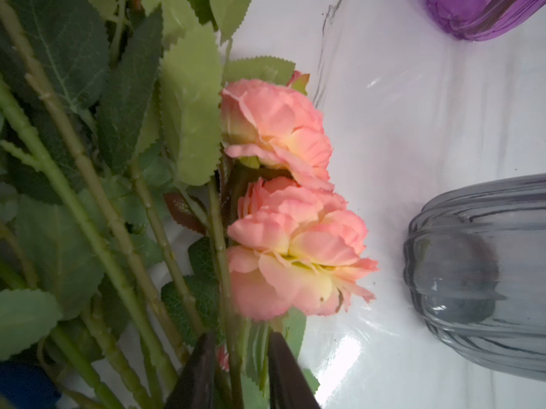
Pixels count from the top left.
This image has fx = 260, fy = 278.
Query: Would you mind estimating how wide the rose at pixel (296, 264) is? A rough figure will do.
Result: 53 mm.
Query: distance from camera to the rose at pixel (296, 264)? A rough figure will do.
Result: 94 mm.
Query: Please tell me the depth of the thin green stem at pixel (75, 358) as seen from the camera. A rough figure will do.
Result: 102 mm.
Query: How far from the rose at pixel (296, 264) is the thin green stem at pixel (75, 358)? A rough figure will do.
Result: 93 mm.
